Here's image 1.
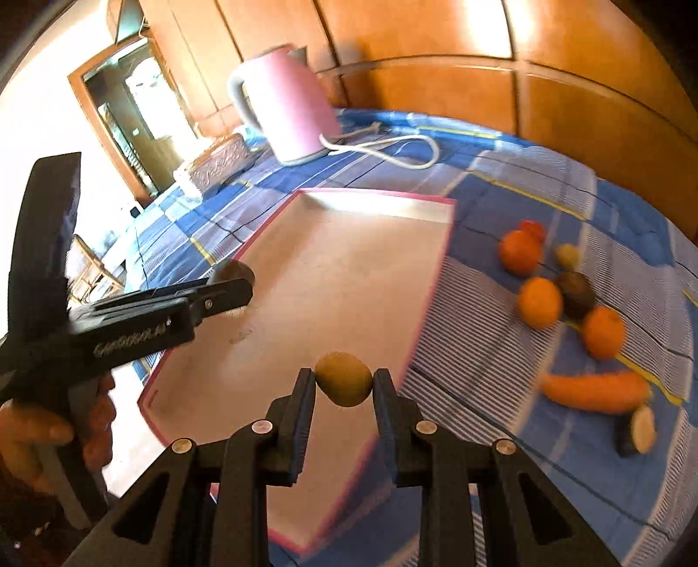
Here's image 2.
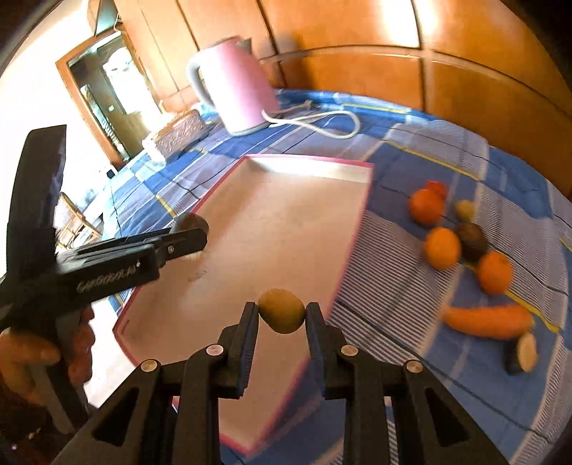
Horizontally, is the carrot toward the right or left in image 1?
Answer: Right.
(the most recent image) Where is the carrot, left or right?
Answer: Right.
